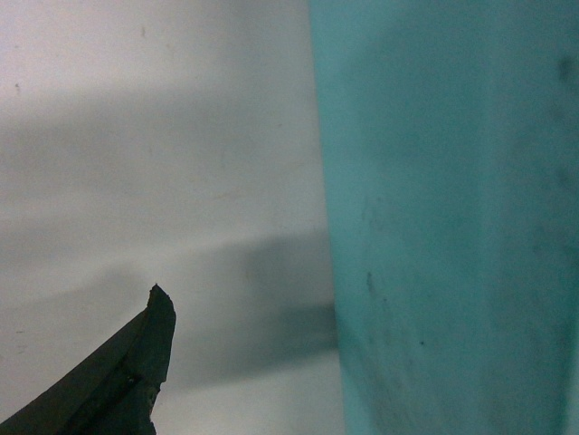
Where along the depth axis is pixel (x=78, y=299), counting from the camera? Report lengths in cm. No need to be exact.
11 cm.
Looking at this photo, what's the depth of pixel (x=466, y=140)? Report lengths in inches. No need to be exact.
2 in.
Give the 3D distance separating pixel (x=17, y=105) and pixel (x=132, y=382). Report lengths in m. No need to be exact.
0.08 m.
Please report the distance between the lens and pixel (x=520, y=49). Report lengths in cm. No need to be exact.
5 cm.
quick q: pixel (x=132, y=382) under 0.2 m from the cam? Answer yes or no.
Yes.
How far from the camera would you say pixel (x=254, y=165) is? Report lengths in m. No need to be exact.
0.12 m.
